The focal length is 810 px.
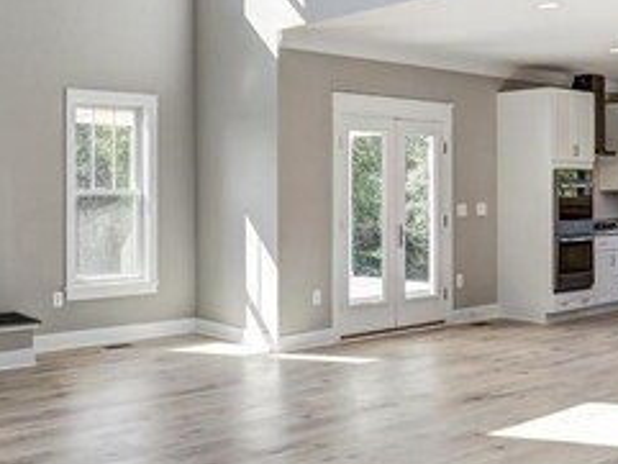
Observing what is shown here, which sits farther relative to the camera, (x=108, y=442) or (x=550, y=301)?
(x=550, y=301)

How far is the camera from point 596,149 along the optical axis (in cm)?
915

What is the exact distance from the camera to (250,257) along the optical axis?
6.90 meters

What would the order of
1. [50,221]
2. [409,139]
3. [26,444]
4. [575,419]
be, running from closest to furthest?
[26,444] < [575,419] < [50,221] < [409,139]

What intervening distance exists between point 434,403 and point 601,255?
185 inches

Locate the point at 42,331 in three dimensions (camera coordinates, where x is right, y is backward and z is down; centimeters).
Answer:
(-218, -636, 82)

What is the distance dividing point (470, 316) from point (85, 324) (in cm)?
390

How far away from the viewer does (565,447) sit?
4.48 m

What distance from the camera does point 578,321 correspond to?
8.75 metres

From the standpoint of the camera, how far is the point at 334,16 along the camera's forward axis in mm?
6068

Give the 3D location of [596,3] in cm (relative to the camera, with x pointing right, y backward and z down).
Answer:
(191, -593, -158)

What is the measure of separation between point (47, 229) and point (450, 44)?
12.7ft

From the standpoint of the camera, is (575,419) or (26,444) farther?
(575,419)

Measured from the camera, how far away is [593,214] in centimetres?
983

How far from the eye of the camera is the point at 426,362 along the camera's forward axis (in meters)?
6.45

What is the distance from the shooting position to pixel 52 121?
6336mm

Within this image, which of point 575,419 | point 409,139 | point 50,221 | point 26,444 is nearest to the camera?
point 26,444

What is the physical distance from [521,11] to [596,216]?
4874mm

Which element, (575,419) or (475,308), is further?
(475,308)

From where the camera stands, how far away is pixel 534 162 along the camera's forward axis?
8547 millimetres

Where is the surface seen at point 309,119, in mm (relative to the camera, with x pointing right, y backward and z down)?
(-32, -6853, -954)

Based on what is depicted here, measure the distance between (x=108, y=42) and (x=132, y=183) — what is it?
48.9 inches

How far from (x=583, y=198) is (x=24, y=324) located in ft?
19.4
